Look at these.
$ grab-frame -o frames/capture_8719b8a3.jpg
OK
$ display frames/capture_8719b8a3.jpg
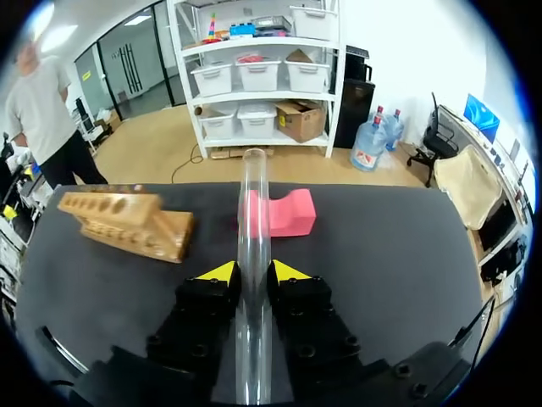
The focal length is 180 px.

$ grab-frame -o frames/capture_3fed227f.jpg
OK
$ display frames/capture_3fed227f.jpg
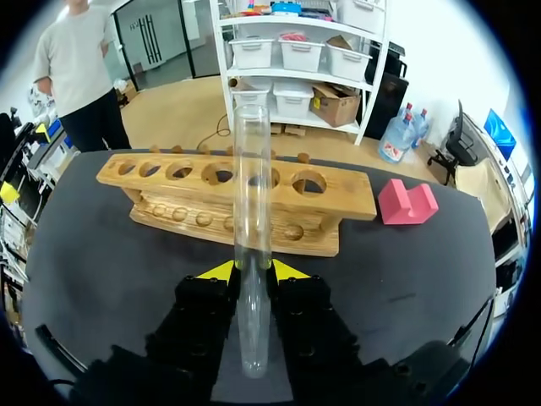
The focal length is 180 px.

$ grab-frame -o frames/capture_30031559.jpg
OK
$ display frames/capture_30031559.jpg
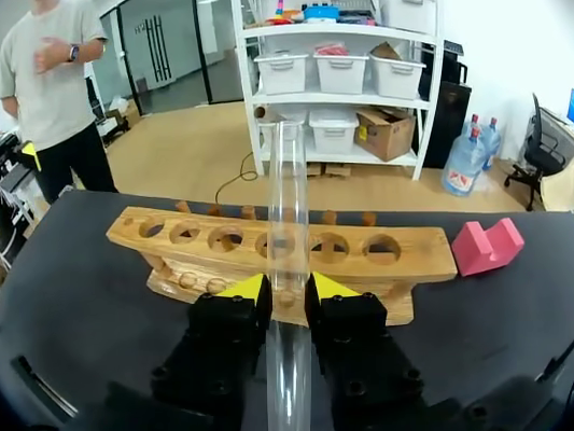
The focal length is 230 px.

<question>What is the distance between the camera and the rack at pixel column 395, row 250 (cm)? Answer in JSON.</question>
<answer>{"result_cm": 11.7}</answer>
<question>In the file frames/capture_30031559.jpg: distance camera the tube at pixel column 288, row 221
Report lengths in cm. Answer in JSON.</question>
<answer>{"result_cm": 10.6}</answer>
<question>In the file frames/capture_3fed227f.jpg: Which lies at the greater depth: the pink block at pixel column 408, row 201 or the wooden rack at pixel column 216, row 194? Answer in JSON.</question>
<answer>{"result": "pink block"}</answer>
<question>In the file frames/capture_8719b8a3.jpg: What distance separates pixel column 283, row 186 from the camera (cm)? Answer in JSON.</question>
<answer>{"result_cm": 25.7}</answer>
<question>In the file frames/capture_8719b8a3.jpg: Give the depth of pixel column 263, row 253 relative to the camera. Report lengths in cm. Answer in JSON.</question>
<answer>{"result_cm": 10.9}</answer>
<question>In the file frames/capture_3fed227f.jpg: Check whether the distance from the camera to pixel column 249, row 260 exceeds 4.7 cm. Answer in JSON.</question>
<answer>{"result": true}</answer>
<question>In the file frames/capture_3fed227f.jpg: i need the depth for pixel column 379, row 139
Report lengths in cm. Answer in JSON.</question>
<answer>{"result_cm": 141.4}</answer>
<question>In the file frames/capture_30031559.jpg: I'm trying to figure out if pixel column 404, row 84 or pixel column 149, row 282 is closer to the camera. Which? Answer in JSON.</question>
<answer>{"result": "pixel column 149, row 282"}</answer>
